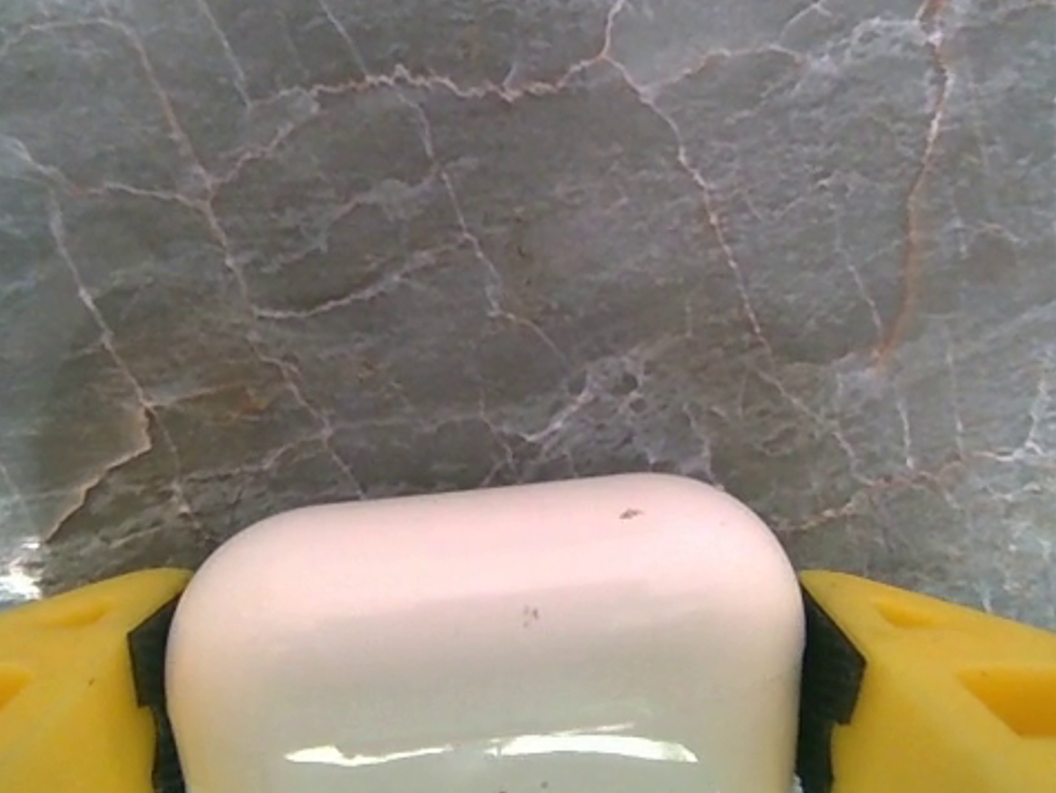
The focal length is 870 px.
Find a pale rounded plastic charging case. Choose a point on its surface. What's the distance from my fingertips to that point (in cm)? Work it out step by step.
Where the fingertips would meet: at (493, 610), depth ≈ 9.3 cm
Pale rounded plastic charging case: at (553, 651), depth ≈ 7.3 cm
Forward = object depth - fingertip depth = 7.3 - 9.3 = -2.0 cm
Right of the fingertips ≈ 0.5 cm
Down from the fingertips ≈ -0.4 cm
Total distance = √(forward² + right² + down²) = √((-2.0)² + 0.5² + (-0.4)²) = 2.1 cm
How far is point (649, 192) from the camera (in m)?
0.086
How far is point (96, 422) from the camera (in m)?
0.088
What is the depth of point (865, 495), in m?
0.095
